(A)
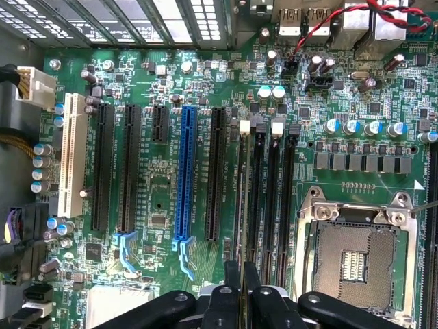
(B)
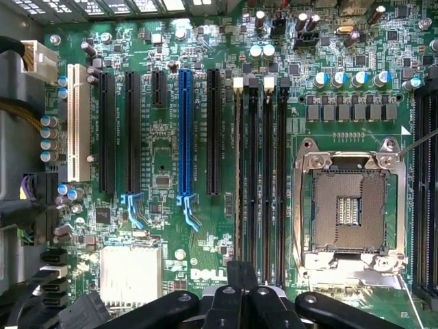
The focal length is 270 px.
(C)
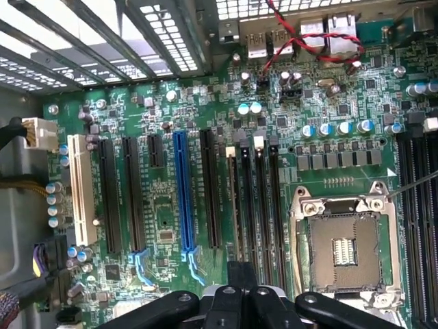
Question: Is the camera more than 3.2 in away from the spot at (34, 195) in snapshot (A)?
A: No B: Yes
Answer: B

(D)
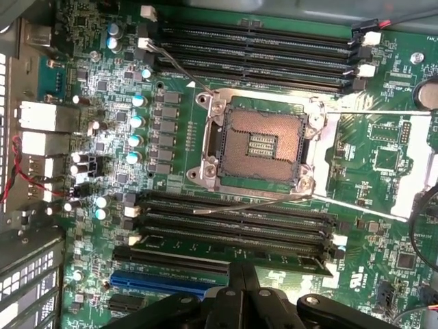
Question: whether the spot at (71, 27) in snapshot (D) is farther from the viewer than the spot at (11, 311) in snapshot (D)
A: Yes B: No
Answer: A

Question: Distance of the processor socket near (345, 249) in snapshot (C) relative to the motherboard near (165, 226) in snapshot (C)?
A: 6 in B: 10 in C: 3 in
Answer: A

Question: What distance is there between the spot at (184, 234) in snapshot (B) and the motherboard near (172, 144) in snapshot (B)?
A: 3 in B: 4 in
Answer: A

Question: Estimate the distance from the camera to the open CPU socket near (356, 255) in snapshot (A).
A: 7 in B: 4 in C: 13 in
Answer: A

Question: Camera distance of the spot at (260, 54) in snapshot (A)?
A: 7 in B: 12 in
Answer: A

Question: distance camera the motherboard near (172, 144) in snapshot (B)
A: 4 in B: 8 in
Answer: B

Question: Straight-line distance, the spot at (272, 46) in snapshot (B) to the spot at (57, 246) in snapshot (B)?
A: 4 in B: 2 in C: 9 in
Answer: C

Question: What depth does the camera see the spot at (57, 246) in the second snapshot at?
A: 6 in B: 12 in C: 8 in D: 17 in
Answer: C

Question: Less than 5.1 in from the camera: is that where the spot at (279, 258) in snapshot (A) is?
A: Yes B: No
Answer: B

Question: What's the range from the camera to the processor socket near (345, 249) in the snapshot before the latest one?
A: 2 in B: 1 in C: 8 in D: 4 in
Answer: C

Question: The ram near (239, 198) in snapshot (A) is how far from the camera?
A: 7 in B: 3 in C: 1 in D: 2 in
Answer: A

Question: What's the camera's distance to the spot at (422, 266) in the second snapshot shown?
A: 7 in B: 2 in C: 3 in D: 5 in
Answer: A

